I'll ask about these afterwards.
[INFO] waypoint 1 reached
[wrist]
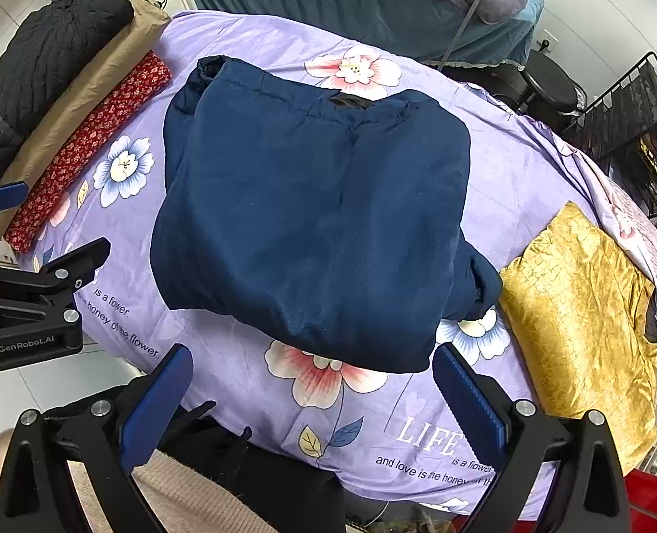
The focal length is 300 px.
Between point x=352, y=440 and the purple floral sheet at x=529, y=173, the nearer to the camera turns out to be point x=352, y=440.
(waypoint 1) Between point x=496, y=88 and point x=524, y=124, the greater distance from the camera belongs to point x=496, y=88.
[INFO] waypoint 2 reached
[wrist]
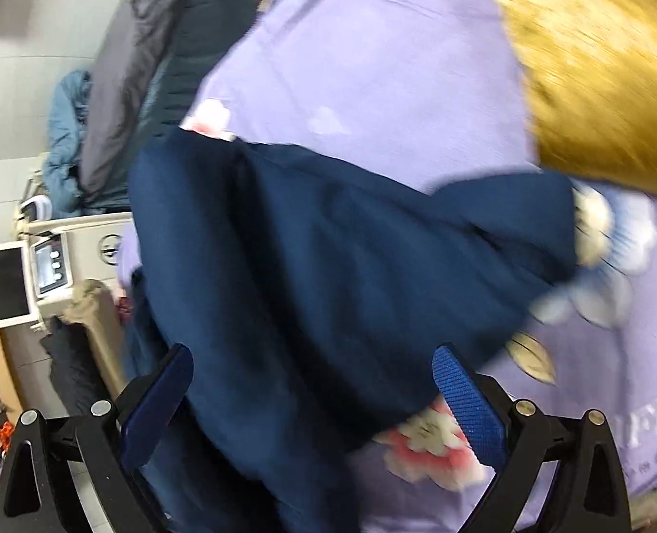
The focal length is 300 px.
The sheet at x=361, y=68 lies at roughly 26 cm from the camera.
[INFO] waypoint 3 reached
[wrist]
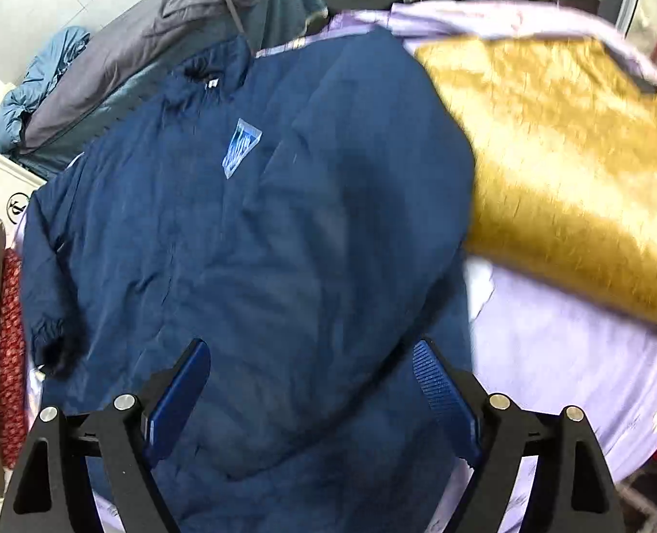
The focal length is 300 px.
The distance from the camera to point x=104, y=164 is 36 cm.
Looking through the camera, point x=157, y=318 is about 28 cm away.
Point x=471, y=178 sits 19 cm from the camera.
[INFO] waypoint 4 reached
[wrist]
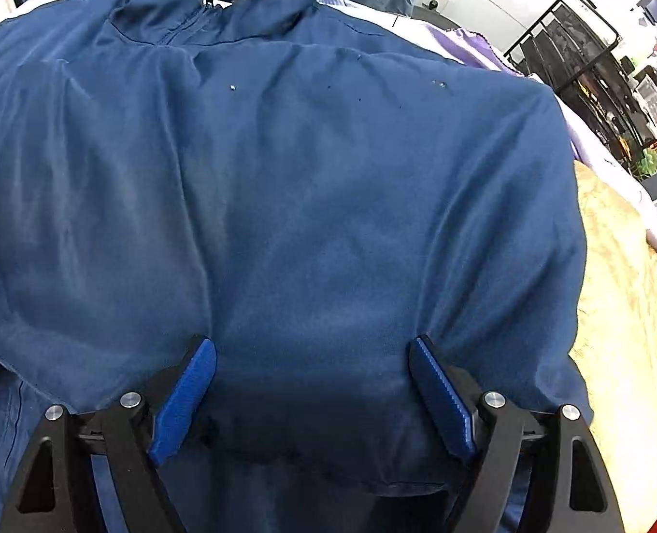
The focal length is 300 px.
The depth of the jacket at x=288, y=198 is 11 cm.
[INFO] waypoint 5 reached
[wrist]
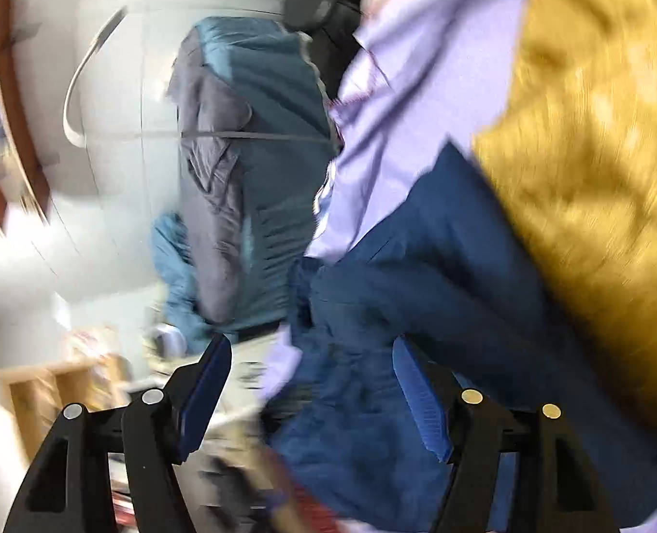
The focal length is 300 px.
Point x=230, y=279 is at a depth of 119 cm.
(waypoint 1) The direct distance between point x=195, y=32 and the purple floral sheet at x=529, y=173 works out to 80 cm.
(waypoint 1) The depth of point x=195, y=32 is 49 cm.
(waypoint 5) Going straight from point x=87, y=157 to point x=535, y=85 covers 163 cm.
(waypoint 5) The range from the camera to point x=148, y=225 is 167 cm.
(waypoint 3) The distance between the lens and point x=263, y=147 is 29 cm.
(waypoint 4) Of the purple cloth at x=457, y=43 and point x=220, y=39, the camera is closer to point x=220, y=39.
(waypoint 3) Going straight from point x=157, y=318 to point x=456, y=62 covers 40 cm.
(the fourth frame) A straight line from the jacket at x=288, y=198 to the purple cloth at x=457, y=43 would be 24 cm long.
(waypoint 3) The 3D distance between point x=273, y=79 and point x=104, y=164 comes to 30 cm.
